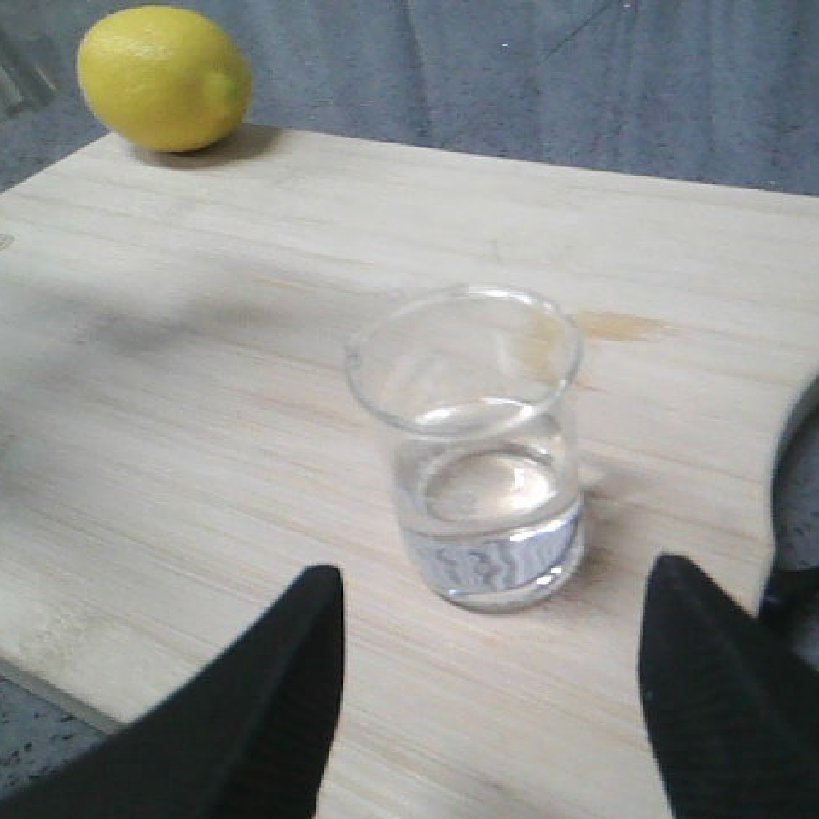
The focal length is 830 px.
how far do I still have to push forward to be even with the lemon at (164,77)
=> 0.294 m
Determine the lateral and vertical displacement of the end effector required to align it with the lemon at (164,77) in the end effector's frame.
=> left: 0.143 m, up: 0.070 m
